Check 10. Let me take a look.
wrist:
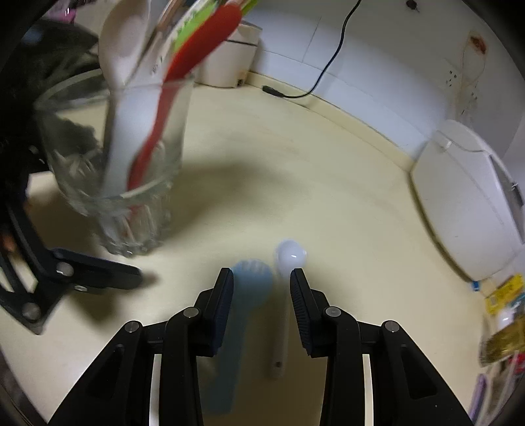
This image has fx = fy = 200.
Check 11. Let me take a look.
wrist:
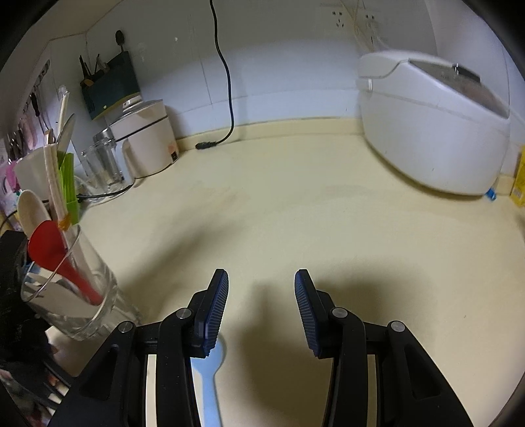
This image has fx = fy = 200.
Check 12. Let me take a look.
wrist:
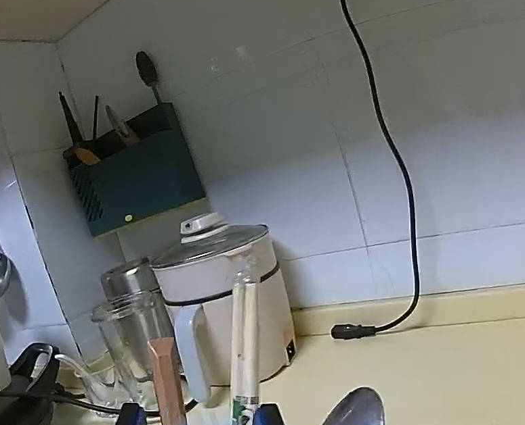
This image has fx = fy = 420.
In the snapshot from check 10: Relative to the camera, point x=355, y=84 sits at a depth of thirty-nine centimetres.
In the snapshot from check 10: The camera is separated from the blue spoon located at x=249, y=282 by fourteen centimetres.
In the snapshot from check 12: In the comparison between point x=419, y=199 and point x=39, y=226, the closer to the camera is point x=419, y=199.
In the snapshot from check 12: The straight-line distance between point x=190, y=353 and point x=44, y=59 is sixty-four centimetres.
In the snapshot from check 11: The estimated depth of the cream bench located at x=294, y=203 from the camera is twenty-six centimetres.
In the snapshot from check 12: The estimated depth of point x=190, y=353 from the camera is forty-six centimetres.
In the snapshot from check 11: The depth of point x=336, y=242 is twenty centimetres.
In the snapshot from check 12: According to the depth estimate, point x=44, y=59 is seventy-one centimetres from the camera.
